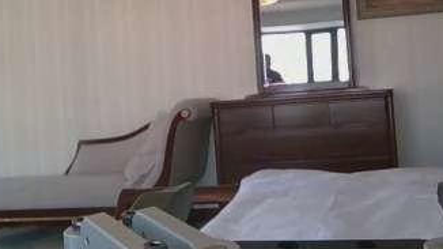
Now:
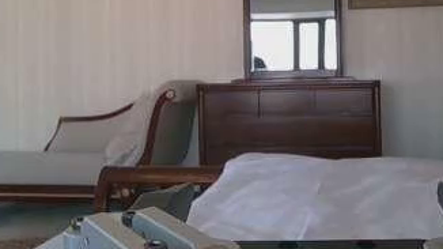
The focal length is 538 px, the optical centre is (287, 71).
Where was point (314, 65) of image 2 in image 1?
[327, 77]
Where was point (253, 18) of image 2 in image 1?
[264, 32]
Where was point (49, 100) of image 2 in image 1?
[68, 124]
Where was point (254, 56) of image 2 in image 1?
[268, 70]
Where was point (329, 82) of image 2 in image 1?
[342, 93]
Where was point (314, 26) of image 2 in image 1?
[326, 36]
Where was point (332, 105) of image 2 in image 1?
[346, 116]
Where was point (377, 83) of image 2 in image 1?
[389, 92]
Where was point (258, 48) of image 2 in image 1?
[272, 60]
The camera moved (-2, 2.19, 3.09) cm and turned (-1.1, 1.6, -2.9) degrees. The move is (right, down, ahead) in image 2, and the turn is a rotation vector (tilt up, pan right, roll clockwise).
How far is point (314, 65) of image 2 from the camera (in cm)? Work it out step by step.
Match in image 1: (327, 77)
Lens distortion: small
With the camera's turn undone = (327, 77) rotated by (1.1, -1.6, 2.9) degrees = (312, 68)
Parallax in y = 68 - 65 = 3 px, too small to triangulate
Depth by eye ≈ 376.3 cm
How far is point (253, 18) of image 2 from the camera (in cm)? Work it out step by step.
Match in image 1: (264, 32)
Lens distortion: small
With the camera's turn undone = (264, 32) rotated by (1.1, -1.6, 2.9) degrees = (251, 20)
Parallax in x = 251 - 253 = -2 px, too small to triangulate
Depth by eye ≈ 380.8 cm
